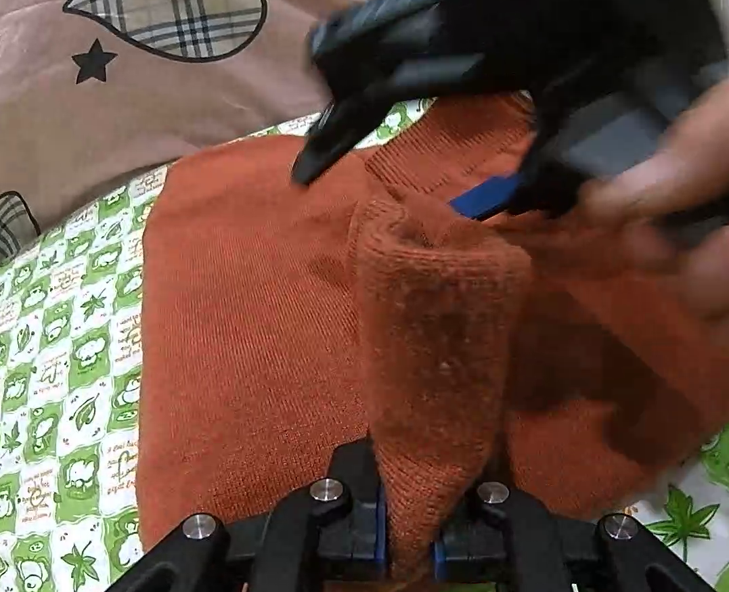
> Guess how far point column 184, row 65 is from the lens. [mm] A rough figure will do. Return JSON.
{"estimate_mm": 324}
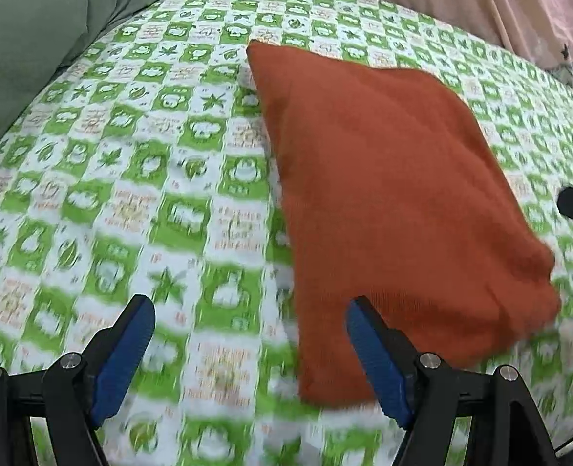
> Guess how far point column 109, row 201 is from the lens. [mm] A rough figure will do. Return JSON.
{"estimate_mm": 194}
